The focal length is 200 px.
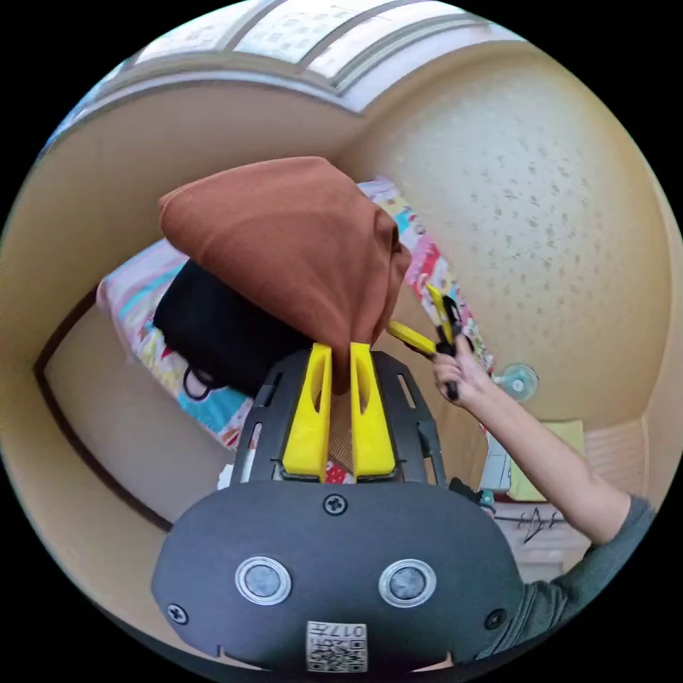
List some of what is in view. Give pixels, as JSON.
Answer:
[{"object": "brown pants", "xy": [284, 235]}, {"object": "fan", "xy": [518, 380]}, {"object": "colourful cartoon sheet", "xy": [206, 413]}, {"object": "black bag", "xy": [213, 327]}]

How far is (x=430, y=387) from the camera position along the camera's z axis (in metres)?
0.901
